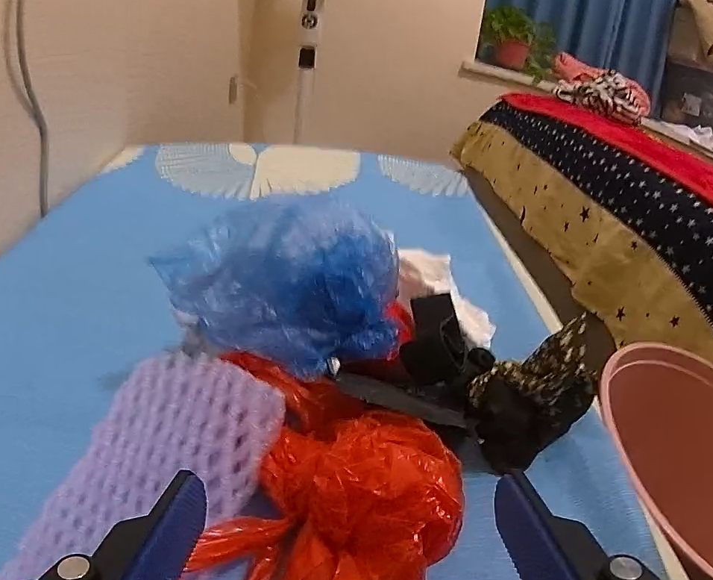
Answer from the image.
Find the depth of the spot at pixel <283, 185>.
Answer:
roughly 512 mm
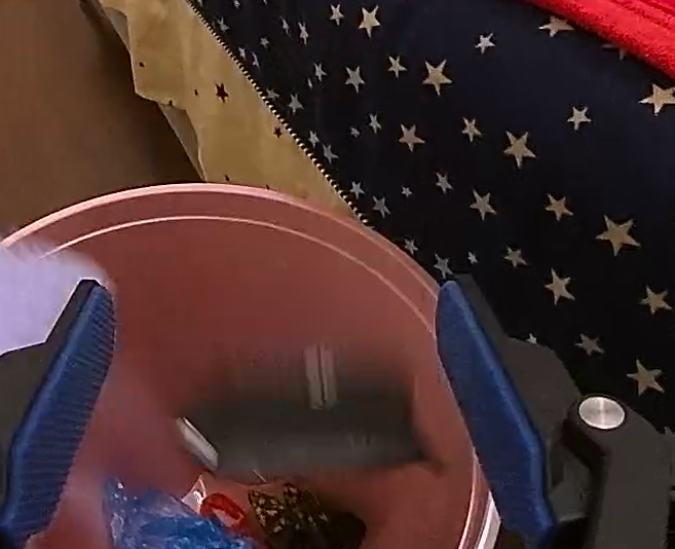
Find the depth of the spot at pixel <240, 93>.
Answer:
roughly 359 mm
